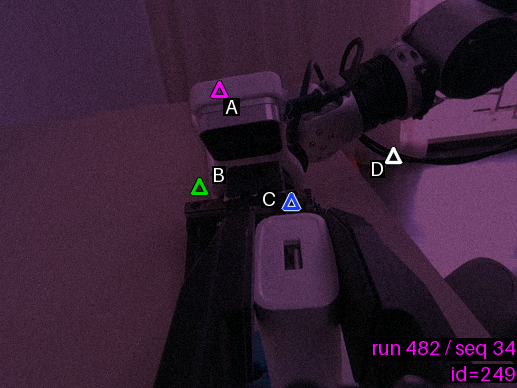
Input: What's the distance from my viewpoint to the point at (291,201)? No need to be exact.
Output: Depth: 8 inches.
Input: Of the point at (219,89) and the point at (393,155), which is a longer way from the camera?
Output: The point at (393,155) is more distant.
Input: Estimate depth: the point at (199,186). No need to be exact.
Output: 13 inches from the camera.
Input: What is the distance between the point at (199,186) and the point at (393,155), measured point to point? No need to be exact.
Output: Around 8 inches, point to point.
